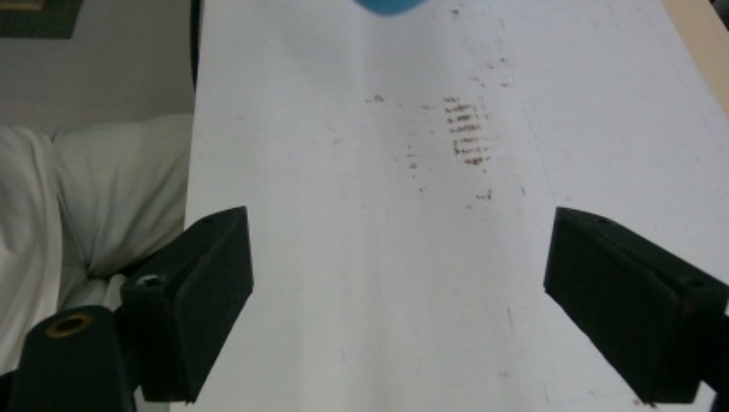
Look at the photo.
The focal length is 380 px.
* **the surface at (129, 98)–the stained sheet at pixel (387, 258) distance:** 114 cm
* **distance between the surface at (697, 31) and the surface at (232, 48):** 49 cm
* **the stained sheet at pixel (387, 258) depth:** 28 cm
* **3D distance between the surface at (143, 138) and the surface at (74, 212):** 11 cm
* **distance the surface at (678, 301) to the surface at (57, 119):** 138 cm
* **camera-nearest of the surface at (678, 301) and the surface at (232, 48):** the surface at (678, 301)
